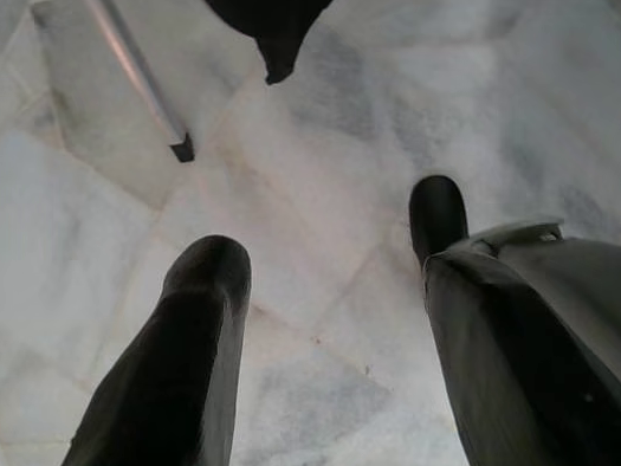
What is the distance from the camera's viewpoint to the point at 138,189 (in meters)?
0.670

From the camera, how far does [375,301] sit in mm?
644

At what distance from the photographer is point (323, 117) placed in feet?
2.084

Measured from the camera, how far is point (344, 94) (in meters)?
0.630

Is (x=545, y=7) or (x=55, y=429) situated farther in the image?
(x=55, y=429)

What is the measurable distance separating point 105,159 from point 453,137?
47.5 cm

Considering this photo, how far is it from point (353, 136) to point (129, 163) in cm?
31.2

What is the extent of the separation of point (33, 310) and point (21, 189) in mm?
179

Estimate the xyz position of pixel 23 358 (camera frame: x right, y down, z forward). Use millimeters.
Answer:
(-435, 191, 714)

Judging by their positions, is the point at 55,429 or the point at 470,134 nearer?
the point at 470,134

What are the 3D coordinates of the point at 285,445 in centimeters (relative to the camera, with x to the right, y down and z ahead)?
(-3.5, 30.0, 67.1)

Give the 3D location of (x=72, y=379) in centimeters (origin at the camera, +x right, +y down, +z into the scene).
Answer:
(-35.6, 21.9, 70.7)

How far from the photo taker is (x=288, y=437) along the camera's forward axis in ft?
2.198

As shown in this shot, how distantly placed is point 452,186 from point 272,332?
1.017ft

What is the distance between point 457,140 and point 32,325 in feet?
2.175

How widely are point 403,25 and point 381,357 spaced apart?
17.13 inches

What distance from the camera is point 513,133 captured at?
613mm

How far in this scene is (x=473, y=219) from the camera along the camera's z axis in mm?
625

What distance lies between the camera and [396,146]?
24.74 inches

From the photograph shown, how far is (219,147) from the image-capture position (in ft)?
2.139
